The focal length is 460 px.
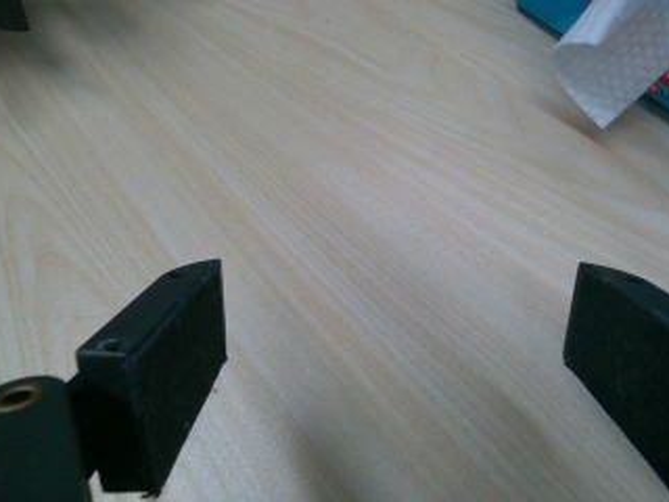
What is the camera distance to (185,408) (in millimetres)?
78

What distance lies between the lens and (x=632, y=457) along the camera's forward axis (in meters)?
0.103

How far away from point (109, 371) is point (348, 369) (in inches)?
2.98

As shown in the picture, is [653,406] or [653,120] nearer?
[653,406]

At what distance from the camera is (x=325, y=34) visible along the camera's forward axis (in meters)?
0.234

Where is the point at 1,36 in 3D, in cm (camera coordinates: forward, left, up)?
(29.2, 21.0, 13.5)

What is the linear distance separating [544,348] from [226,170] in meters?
0.132

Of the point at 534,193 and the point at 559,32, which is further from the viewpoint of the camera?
the point at 559,32

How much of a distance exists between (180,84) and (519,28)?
166mm

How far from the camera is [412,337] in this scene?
0.426ft

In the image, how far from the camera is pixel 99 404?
64mm

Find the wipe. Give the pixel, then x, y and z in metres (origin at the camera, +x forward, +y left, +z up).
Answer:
(630, 47), at (0.142, -0.095, 0.066)

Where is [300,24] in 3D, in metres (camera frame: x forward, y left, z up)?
(0.244, 0.018, 0.122)

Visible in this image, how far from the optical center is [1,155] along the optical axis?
215 millimetres

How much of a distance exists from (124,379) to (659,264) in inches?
5.60

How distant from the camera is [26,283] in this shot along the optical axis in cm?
16.6

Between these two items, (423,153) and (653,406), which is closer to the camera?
(653,406)

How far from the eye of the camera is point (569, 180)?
0.153 m
